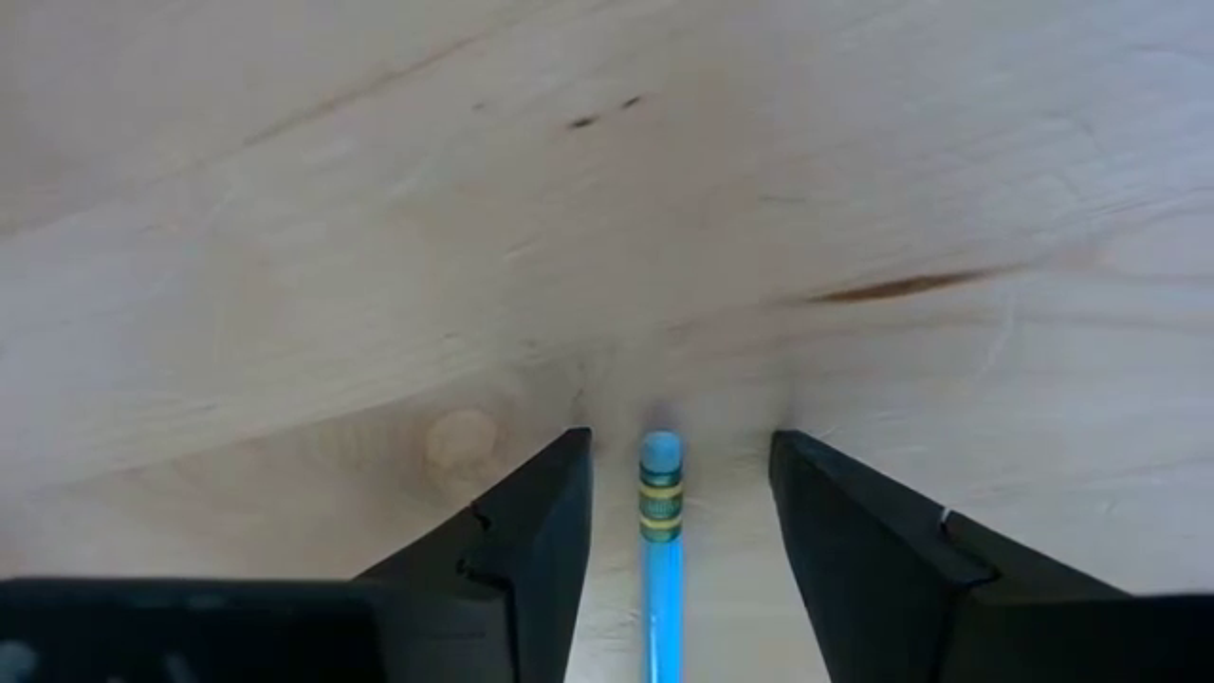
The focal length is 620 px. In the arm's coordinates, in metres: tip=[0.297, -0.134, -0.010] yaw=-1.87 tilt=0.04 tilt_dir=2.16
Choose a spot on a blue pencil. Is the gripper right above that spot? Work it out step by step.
Blue pencil: at (661, 532)
Going straight down, the gripper lands at: (669, 454)
Offset right in the picture ≈ -0.002 m
Offset up in the picture ≈ -0.014 m
Picture right, in the arm's axes = (cos(yaw), sin(yaw)) = (cos(-1.87), sin(-1.87)) = (-0.295, -0.956)
Picture up, in the arm's axes = (-sin(yaw), cos(yaw)) = (0.956, -0.295)
Move = offset right · picture right + offset up · picture up = -0.002 · (-0.295, -0.956) + (-0.014) · (0.956, -0.295) = (-0.013, 0.006) m
Target = tip + move = (0.297, -0.134) + (-0.013, 0.006) = (0.284, -0.128) m
Length of the move = √((-0.013)² + 0.006²) = 0.014 m
Lined up (within 0.02 m)? 0.014 < 0.02, so yes
